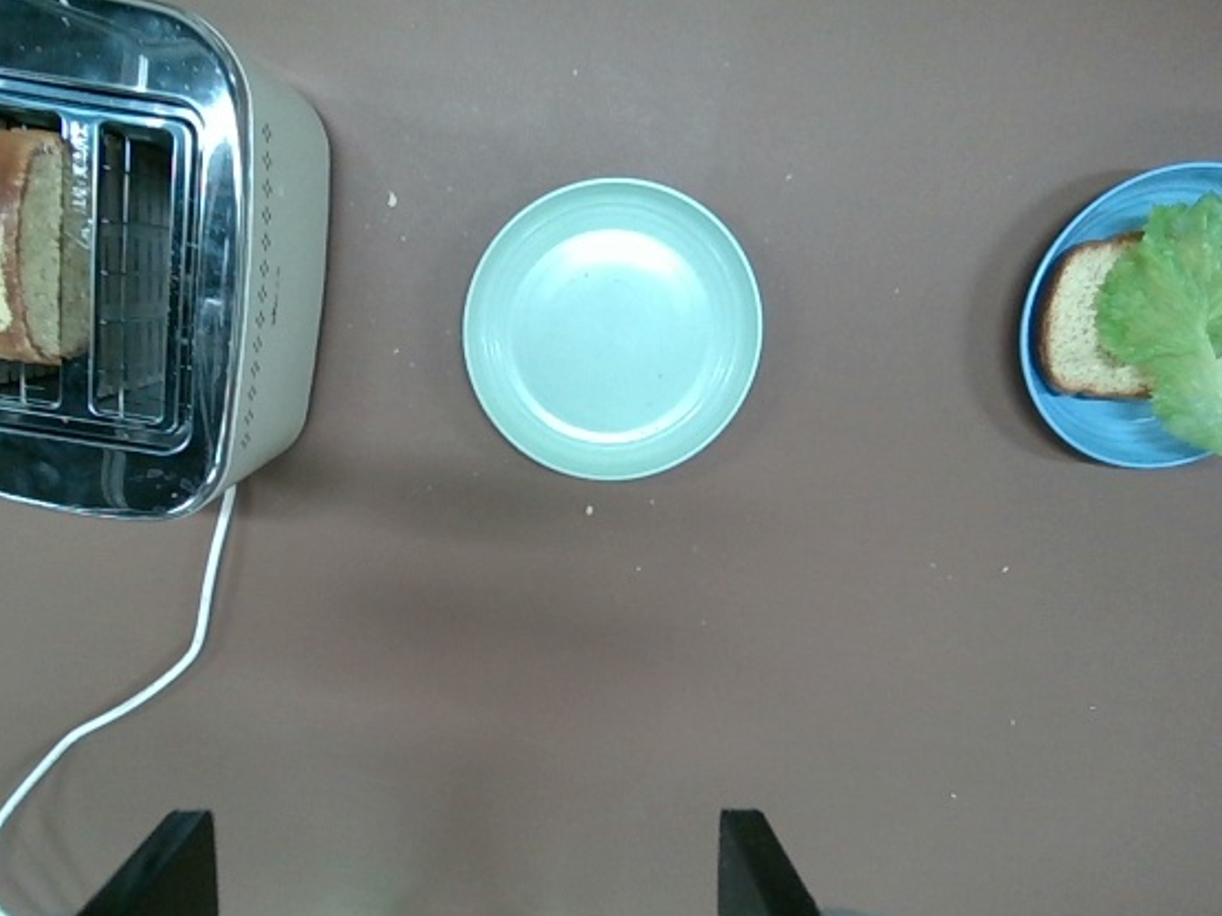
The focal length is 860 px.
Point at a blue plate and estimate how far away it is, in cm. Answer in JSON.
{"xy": [613, 313], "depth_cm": 58.3}
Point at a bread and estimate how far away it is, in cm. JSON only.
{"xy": [1077, 368], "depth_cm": 57.2}
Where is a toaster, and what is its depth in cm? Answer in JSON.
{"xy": [197, 164], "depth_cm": 39.6}
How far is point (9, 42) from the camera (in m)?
0.38
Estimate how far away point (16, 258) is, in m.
0.37
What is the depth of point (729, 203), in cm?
57.0
